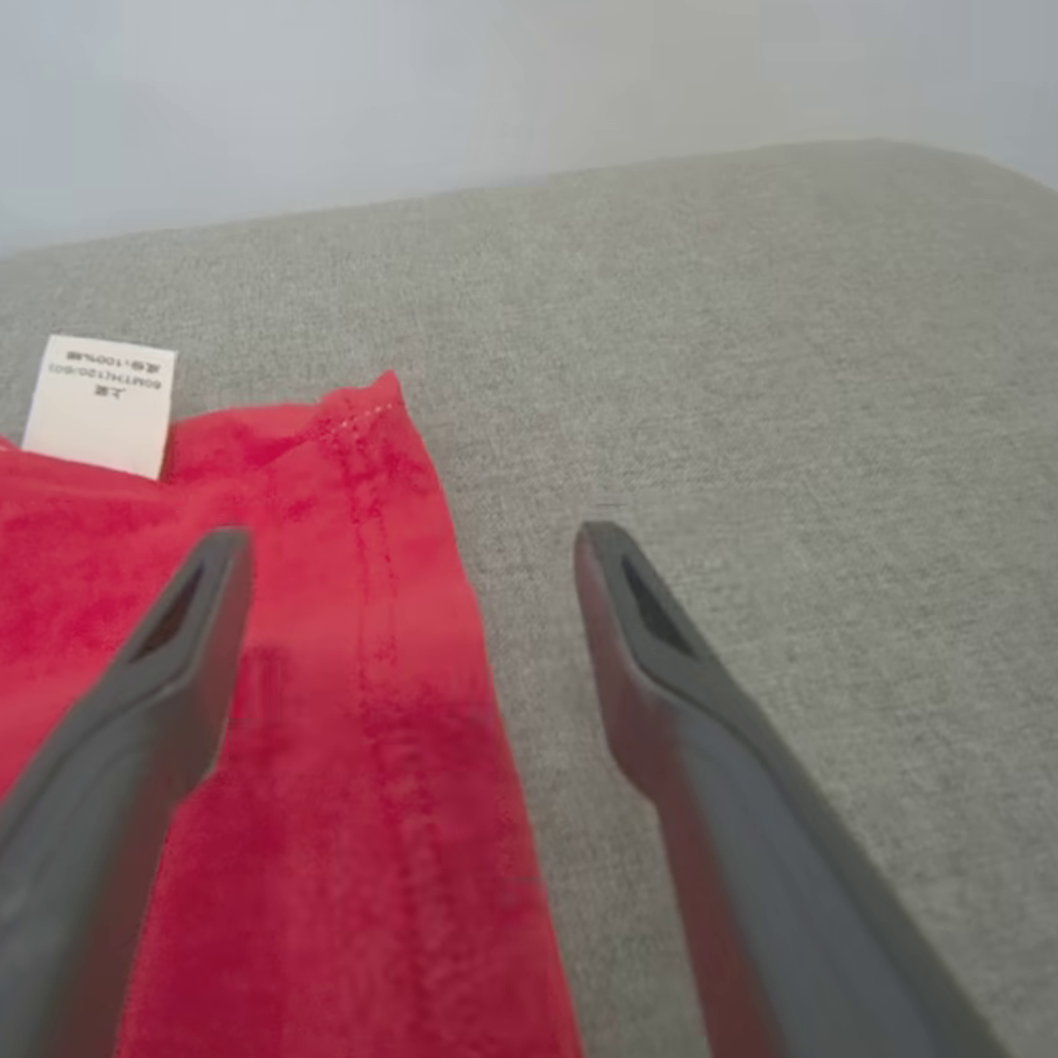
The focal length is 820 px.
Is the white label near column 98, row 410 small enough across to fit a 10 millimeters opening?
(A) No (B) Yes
A
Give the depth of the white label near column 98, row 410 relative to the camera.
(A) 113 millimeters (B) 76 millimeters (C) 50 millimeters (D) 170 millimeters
D
